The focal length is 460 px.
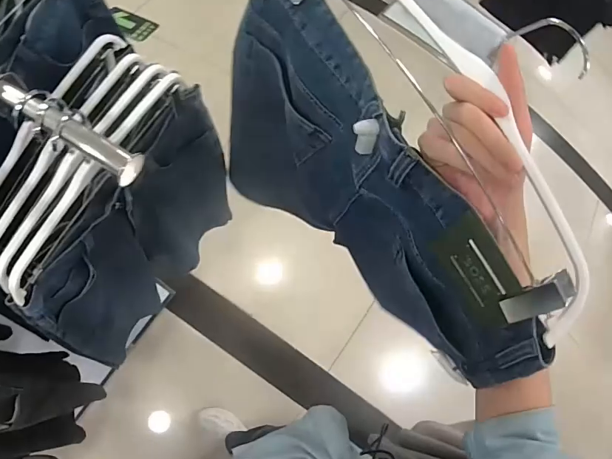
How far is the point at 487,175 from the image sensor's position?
12.45 inches

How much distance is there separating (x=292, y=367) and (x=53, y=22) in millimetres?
1284

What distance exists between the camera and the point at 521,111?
297mm

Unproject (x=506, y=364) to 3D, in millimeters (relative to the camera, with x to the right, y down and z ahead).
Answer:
(164, 97, 330)

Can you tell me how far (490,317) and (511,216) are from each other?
8.4 centimetres

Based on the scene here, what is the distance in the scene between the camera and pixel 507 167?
30.1 centimetres

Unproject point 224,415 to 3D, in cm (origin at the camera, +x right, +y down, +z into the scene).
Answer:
(-27.0, 63.3, 145.2)

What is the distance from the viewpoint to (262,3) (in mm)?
389

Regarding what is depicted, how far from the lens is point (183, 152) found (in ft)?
2.289

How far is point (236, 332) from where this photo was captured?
1514 millimetres

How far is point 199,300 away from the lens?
1544 mm

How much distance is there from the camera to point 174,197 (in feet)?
2.549

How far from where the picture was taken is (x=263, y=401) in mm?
1455

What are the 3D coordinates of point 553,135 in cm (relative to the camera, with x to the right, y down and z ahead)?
(152.4, -63.7, 247.2)
